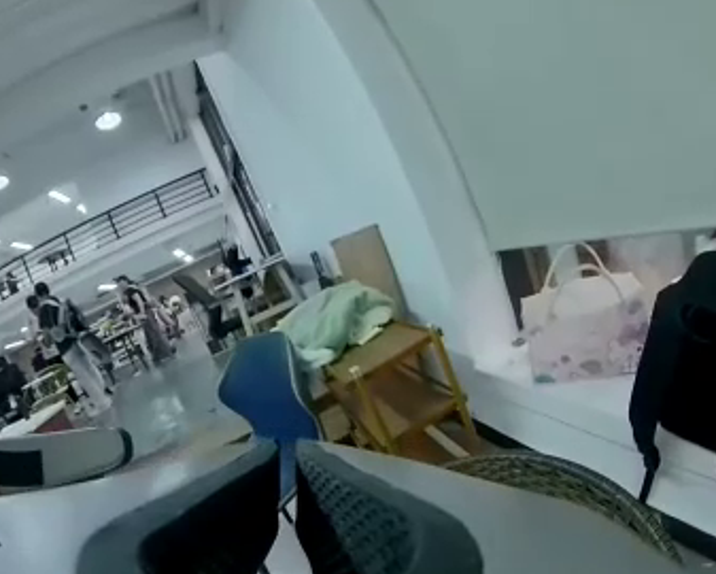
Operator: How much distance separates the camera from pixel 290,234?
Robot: 2.69 metres
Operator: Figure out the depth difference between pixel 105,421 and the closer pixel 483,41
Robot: 1.81 metres
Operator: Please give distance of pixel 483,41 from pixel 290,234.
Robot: 2.16 metres
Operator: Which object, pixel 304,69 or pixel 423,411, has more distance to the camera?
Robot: pixel 304,69
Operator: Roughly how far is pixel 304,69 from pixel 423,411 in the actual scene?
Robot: 1.39 metres
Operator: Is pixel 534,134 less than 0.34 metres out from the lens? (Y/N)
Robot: N
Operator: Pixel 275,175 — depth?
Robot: 2.31 metres
